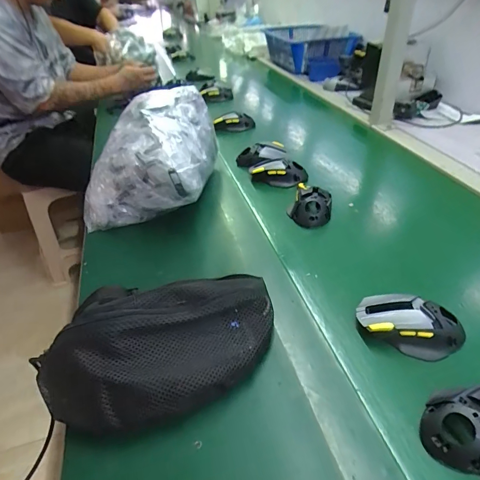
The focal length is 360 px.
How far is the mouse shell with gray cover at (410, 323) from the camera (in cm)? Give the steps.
Endpoints: (361, 299), (460, 348)
True span ≈ 13.0 cm
Span in the image = √((460 - 361)² + (348 - 299)²) = 110 px
Depth = focal length × true span / span in the image = 360 × 13.0 / 110 = 42.5 cm
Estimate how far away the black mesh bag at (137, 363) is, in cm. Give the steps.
Endpoints: (29, 360), (272, 337)
True span ≈ 27.1 cm
Span in the image = √((272 - 29)² + (360 - 337)²) = 244 px
Depth = focal length × true span / span in the image = 360 × 27.1 / 244 = 40.0 cm
